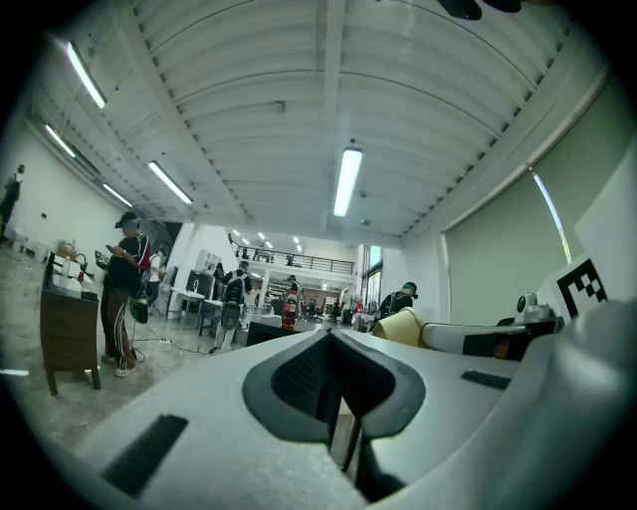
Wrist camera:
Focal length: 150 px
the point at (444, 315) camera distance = 191 centimetres
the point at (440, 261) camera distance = 216 centimetres
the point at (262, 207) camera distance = 302 centimetres
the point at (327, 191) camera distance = 228 centimetres
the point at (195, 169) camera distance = 196 centimetres
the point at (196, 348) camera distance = 180 centimetres
